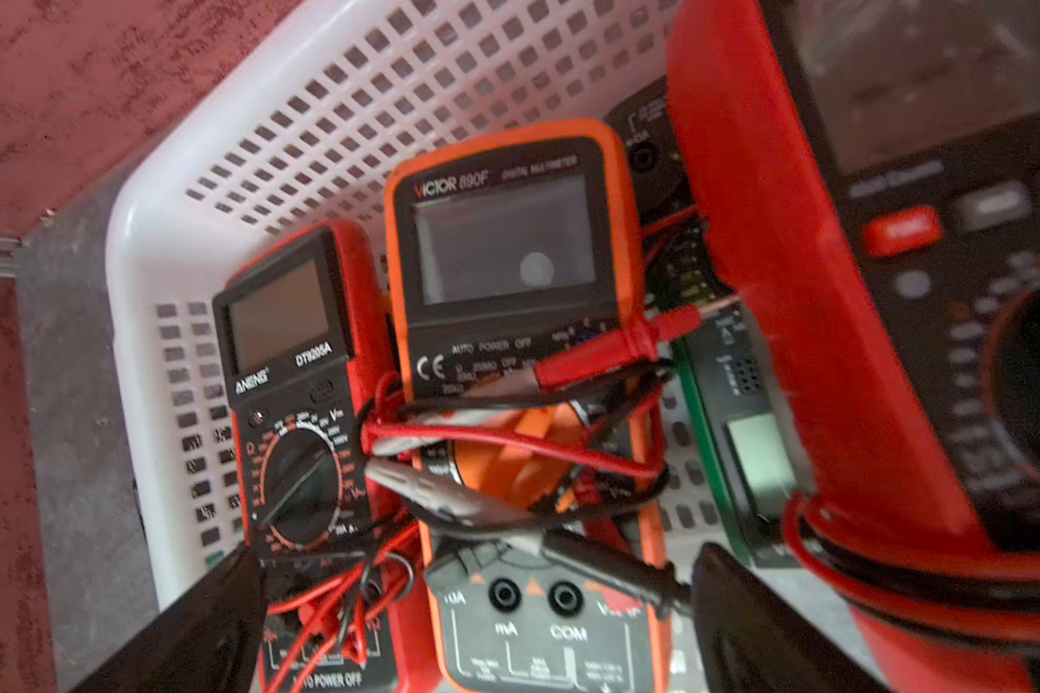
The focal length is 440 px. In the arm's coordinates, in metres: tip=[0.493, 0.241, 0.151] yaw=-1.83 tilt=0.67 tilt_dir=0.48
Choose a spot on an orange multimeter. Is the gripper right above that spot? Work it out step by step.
Orange multimeter: pixel (511, 211)
Going straight down, the gripper lands at: (520, 526)
Error right in the picture ≈ -0.009 m
Error up in the picture ≈ 0.082 m
Picture right, in the arm's axes = (cos(yaw), sin(yaw)) = (cos(-1.83), sin(-1.83)) = (-0.256, -0.967)
Picture up, in the arm's axes = (-sin(yaw), cos(yaw)) = (0.967, -0.256)
Move = error right · picture right + error up · picture up = -0.009 · (-0.256, -0.967) + 0.082 · (0.967, -0.256) = (0.082, -0.012) m
Goal = tip + move = (0.493, 0.241) + (0.082, -0.012) = (0.575, 0.229) m
Distance to move = √(0.082² + (-0.012)²) = 0.083 m
Lined up (within 0.02 m)? 0.083 ≥ 0.02, so no
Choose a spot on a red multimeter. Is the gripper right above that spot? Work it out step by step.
Red multimeter: pixel (889, 72)
Going straight down, the gripper lands at: (520, 526)
Error right in the picture ≈ 0.076 m
Error up in the picture ≈ 0.096 m
Picture right, in the arm's axes = (cos(yaw), sin(yaw)) = (cos(-1.83), sin(-1.83)) = (-0.256, -0.967)
Picture up, in the arm's axes = (-sin(yaw), cos(yaw)) = (0.967, -0.256)
Move = error right · picture right + error up · picture up = 0.076 · (-0.256, -0.967) + 0.096 · (0.967, -0.256) = (0.073, -0.098) m
Goal = tip + move = (0.493, 0.241) + (0.073, -0.098) = (0.566, 0.143) m
Distance to move = √(0.073² + (-0.098)²) = 0.122 m
Lined up (within 0.02 m)? 0.122 ≥ 0.02, so no
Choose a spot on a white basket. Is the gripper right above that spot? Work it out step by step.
White basket: pixel (454, 36)
Going straight down, the gripper lands at: (520, 526)
Error right in the picture ≈ -0.037 m
Error up in the picture ≈ 0.147 m
Picture right, in the arm's axes = (cos(yaw), sin(yaw)) = (cos(-1.83), sin(-1.83)) = (-0.256, -0.967)
Picture up, in the arm's axes = (-sin(yaw), cos(yaw)) = (0.967, -0.256)
Move = error right · picture right + error up · picture up = -0.037 · (-0.256, -0.967) + 0.147 · (0.967, -0.256) = (0.152, -0.002) m
Goal = tip + move = (0.493, 0.241) + (0.152, -0.002) = (0.645, 0.239) m
Distance to move = √(0.152² + (-0.002)²) = 0.152 m
Lined up (within 0.02 m)? 0.152 ≥ 0.02, so no
